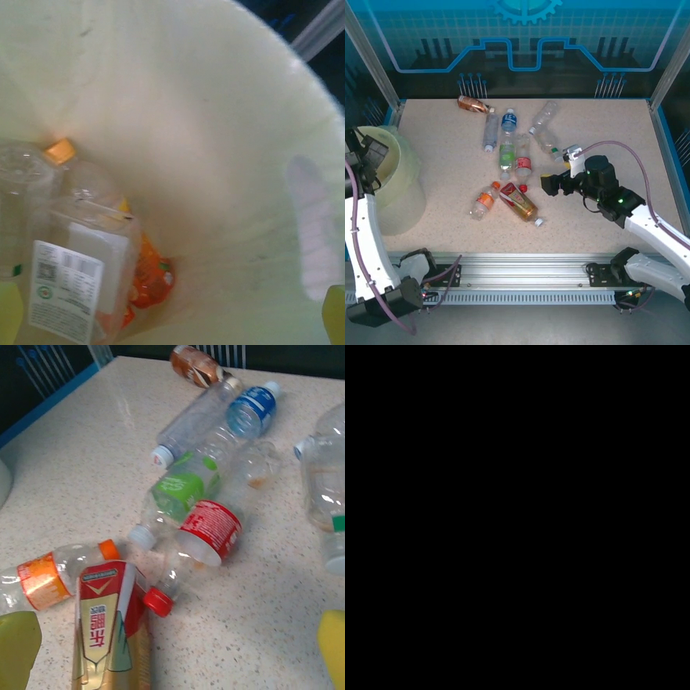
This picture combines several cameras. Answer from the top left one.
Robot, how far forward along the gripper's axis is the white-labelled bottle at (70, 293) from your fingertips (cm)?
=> approx. 10.3 cm
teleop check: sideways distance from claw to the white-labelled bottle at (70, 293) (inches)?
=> 3.1 in left
